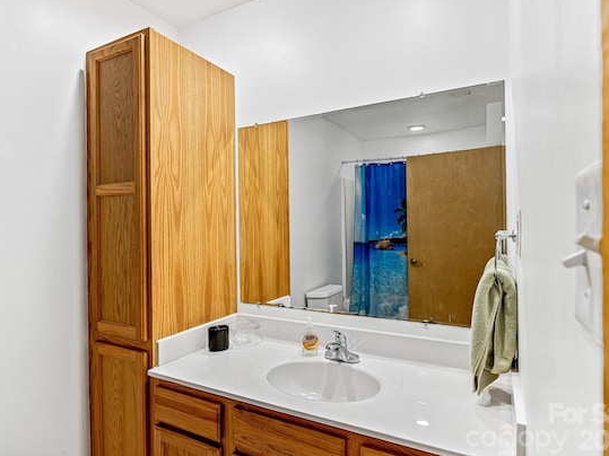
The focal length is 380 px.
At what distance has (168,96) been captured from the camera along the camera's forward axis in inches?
64.8

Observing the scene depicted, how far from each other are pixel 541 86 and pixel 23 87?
1.86 metres

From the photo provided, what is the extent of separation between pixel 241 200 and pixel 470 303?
1197 mm

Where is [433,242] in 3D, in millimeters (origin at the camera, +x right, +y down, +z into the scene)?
(520, 57, 1541)

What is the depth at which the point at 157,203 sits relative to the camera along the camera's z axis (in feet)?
5.18

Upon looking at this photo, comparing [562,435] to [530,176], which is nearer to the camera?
[562,435]

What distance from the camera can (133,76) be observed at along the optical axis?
5.21ft

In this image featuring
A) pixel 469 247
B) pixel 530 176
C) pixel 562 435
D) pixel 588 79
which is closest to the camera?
pixel 588 79

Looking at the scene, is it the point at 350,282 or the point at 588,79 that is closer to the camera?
the point at 588,79

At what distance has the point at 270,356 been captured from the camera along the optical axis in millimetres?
1679

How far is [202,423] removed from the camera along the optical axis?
140 centimetres

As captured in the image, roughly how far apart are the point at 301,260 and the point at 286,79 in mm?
892

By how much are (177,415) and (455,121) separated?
1576mm

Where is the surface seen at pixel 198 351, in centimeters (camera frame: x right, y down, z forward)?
(-49, 57, 175)

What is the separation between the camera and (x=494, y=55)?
144cm

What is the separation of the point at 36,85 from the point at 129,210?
0.65 m

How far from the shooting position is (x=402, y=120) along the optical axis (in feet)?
5.25

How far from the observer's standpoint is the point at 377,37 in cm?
165

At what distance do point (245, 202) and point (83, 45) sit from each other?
1040 mm

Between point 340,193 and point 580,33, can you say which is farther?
point 340,193

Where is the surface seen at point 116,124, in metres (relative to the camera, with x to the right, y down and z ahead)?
(-0.82, -0.45, 1.66)

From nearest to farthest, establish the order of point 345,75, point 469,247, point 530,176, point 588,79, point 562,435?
point 588,79 → point 562,435 → point 530,176 → point 469,247 → point 345,75

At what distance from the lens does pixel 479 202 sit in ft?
4.74
